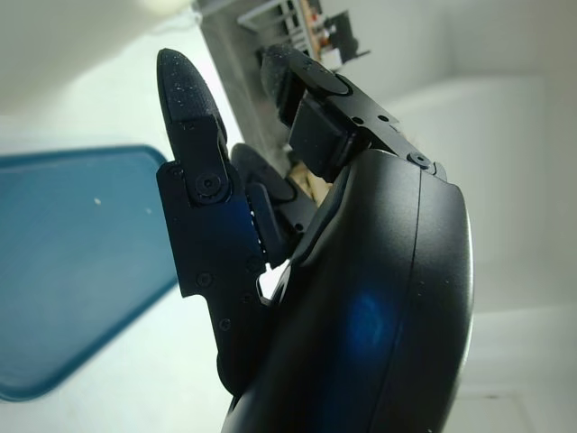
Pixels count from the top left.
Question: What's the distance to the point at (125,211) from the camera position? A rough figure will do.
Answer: Roughly 29 cm from the viewpoint.

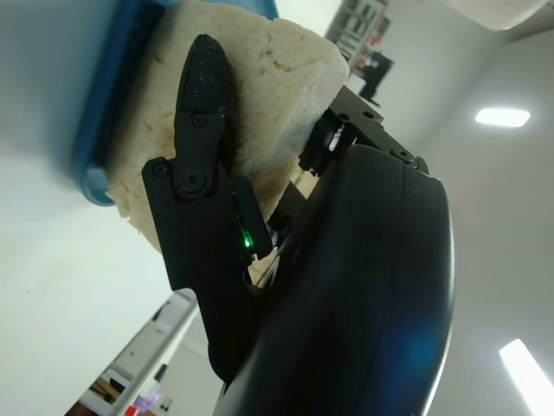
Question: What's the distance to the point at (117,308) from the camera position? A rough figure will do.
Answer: Roughly 38 cm from the viewpoint.

